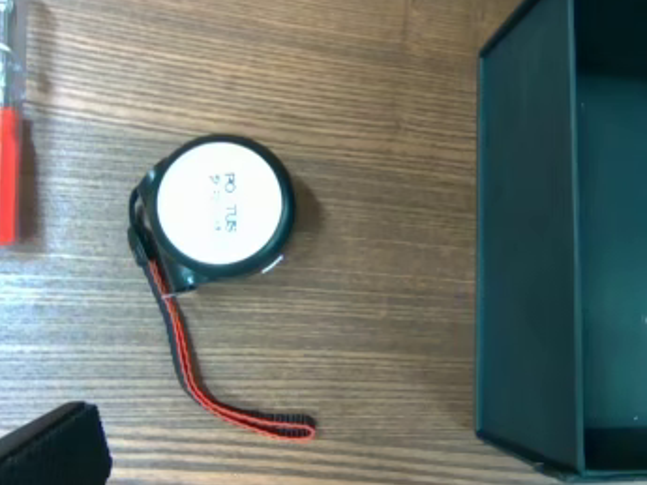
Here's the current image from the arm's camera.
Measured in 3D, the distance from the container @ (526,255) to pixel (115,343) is 164 millimetres.
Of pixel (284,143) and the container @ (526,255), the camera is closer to the container @ (526,255).
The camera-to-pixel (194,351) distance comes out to 254 millimetres.
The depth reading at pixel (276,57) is 273 millimetres.
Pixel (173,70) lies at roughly 266 millimetres from the camera.
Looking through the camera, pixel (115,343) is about 250 millimetres away.
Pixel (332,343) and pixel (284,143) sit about 89 millimetres from each other.
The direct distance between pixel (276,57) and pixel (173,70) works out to 44 millimetres.
